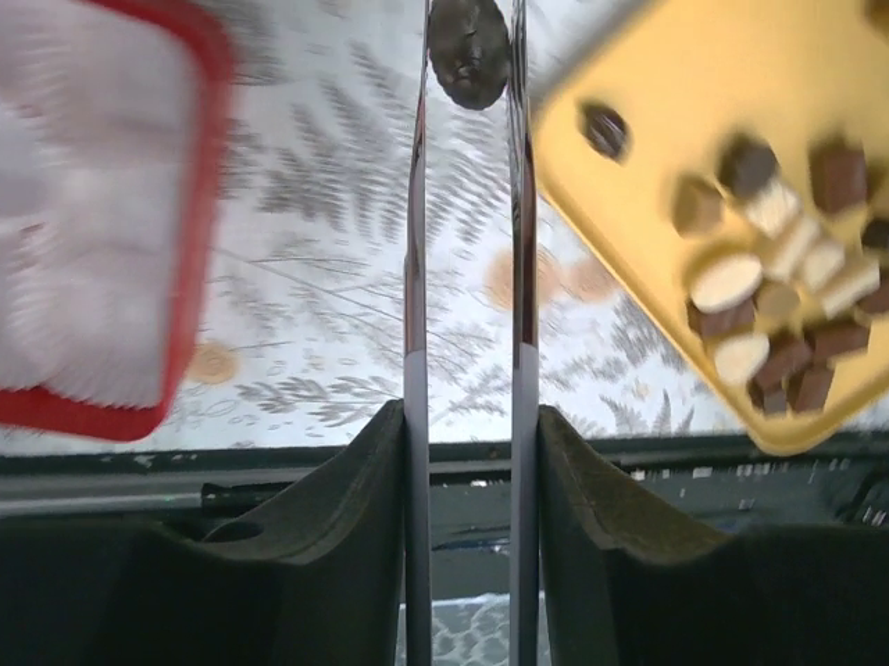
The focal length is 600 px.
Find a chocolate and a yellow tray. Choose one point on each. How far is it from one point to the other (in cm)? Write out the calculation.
Chocolate: pixel (602, 124), depth ≈ 27.5 cm
Yellow tray: pixel (782, 70), depth ≈ 28.5 cm
Difference in the image plane ≈ 9.4 cm
Depth difference = 28.5 − 27.5 = 1.0 cm
Distance = √(difference in the image plane² + depth difference²) = √(9.4² + 1.0²) = 9.5 cm
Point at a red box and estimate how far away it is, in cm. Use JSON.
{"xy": [38, 410], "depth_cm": 26.9}
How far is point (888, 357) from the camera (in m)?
0.395
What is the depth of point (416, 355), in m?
0.145
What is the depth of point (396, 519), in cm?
11.7
